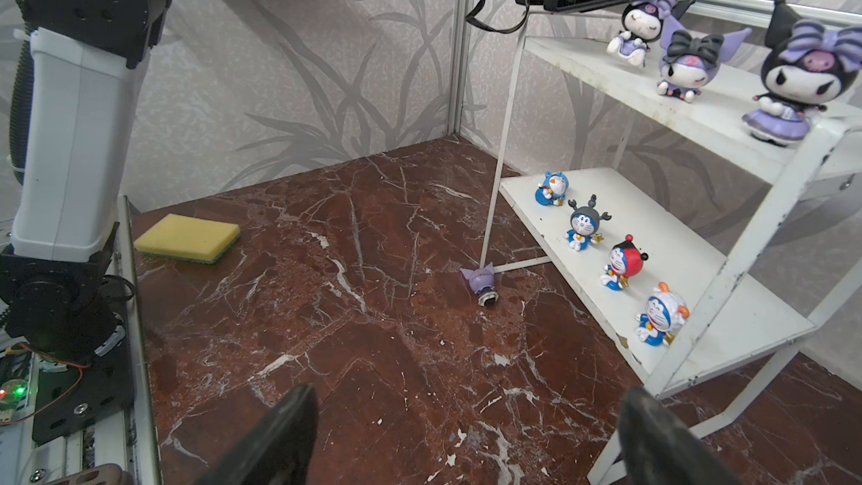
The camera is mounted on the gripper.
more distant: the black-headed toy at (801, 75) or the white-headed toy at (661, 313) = the white-headed toy
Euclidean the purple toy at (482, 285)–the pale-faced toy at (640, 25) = 36 cm
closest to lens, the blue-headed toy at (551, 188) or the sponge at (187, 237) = the blue-headed toy
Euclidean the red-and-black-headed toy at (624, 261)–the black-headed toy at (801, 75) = 18 cm
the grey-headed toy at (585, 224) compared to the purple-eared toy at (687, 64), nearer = the purple-eared toy
